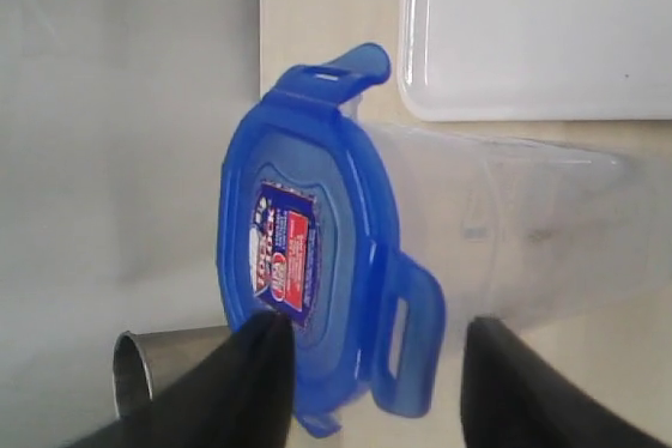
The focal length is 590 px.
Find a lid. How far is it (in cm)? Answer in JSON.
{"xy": [309, 252], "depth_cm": 14.5}
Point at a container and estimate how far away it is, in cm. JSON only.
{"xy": [379, 234], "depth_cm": 12.5}
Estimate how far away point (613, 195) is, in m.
0.21
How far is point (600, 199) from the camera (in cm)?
20.4
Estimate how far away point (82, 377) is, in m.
0.48
